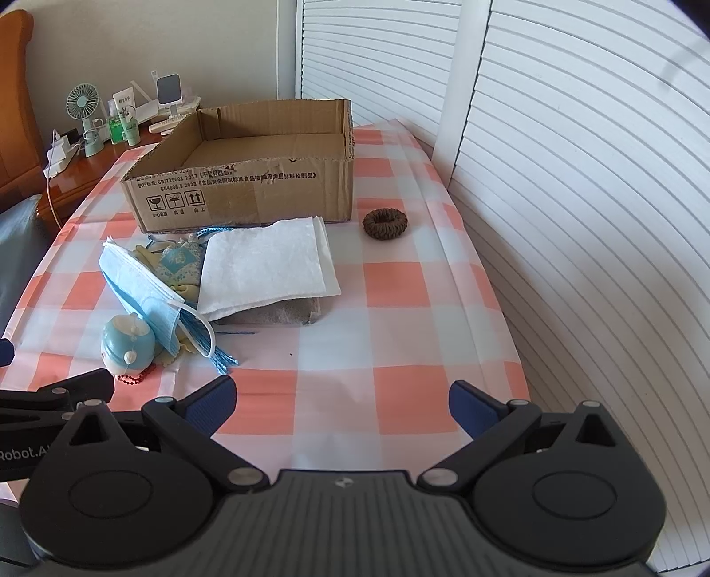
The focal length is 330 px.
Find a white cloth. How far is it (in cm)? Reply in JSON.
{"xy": [252, 267], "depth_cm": 25.8}
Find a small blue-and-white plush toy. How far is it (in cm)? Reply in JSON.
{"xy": [127, 339], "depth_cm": 20.3}
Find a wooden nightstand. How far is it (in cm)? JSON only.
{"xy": [77, 187], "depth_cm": 53.2}
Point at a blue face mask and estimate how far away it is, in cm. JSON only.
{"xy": [144, 295], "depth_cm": 24.6}
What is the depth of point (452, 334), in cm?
26.8
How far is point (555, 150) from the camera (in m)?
0.295
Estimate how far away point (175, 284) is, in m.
0.268
